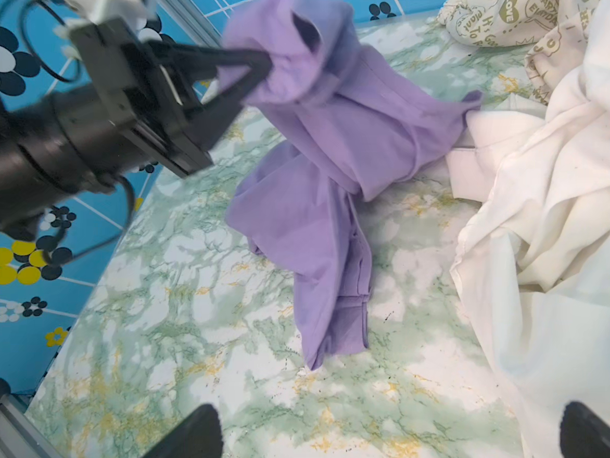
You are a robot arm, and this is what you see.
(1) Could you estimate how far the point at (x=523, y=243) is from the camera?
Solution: 22.5 cm.
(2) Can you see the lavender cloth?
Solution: Yes.
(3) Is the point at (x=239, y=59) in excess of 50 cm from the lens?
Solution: No.
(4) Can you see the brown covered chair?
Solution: No.
